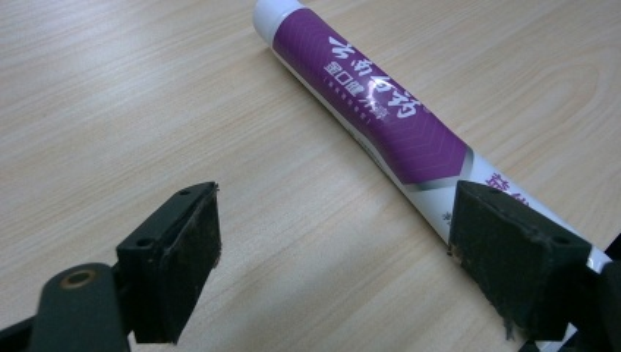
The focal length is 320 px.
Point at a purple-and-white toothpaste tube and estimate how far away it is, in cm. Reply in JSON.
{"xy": [424, 157], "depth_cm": 12.8}
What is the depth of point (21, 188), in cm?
13.9
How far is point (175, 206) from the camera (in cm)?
8.0
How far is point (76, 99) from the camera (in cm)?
16.6
